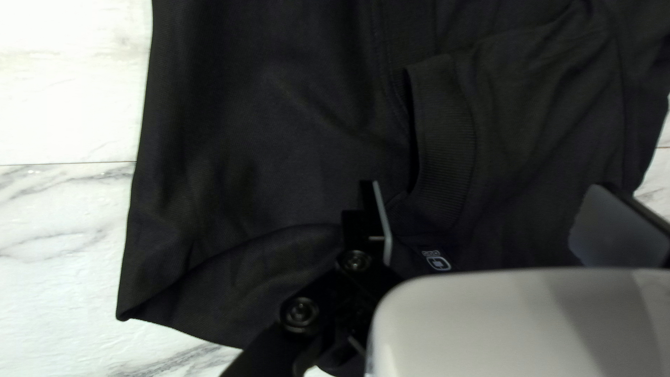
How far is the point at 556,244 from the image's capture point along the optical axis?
0.837 ft

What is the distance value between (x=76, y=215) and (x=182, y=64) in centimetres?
9.7

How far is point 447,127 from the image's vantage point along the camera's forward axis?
18.0cm

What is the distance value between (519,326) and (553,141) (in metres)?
0.190

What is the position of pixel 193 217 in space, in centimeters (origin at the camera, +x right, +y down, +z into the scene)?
(-6.7, 1.4, 18.3)

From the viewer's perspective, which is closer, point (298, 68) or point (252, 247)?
point (298, 68)

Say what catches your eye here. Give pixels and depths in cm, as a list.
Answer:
- ribbed collar (450, 139): 18.0 cm

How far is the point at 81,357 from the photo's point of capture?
21.7cm

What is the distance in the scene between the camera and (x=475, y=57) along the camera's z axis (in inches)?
8.05

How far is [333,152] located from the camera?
189 mm

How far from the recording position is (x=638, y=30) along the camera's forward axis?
216 mm

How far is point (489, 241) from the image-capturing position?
24.1cm

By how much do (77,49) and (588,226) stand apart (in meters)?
0.223

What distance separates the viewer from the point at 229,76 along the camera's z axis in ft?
0.568

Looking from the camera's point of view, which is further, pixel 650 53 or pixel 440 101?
pixel 650 53

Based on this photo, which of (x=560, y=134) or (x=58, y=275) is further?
(x=560, y=134)

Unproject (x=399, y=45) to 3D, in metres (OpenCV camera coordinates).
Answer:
(0.038, -0.075, 0.193)

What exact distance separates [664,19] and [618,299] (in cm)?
23.7
